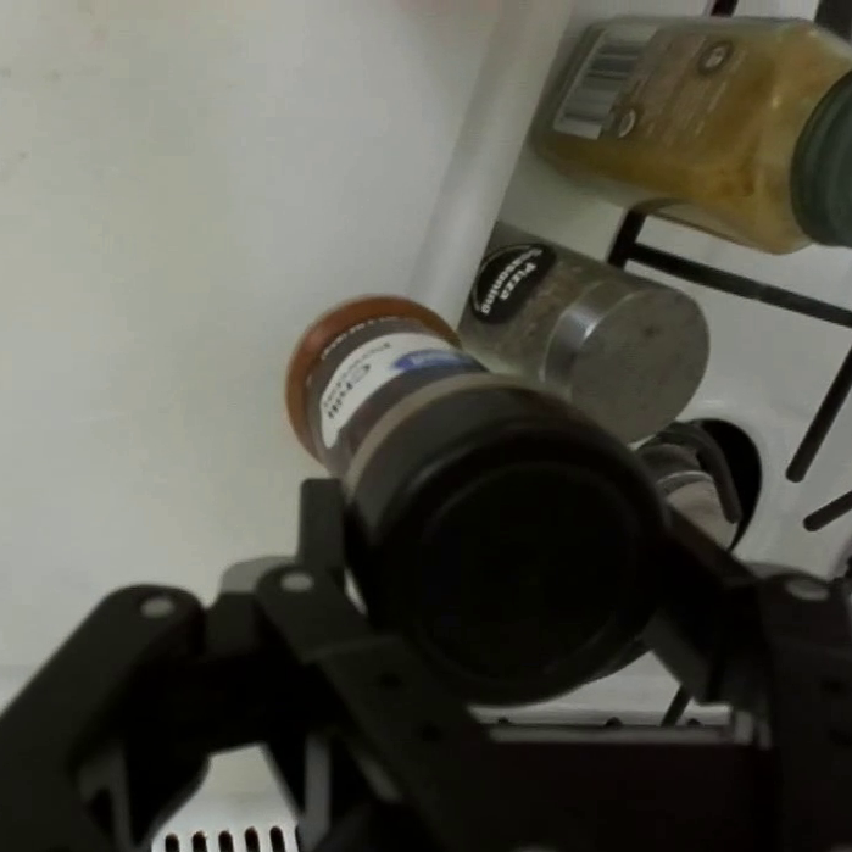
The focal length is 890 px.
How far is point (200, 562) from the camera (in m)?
0.275
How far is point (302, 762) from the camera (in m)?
0.111
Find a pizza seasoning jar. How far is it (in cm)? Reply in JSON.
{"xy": [573, 323], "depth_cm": 23.4}
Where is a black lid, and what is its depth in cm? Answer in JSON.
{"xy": [517, 608], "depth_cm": 13.7}
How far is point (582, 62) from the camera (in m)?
0.277
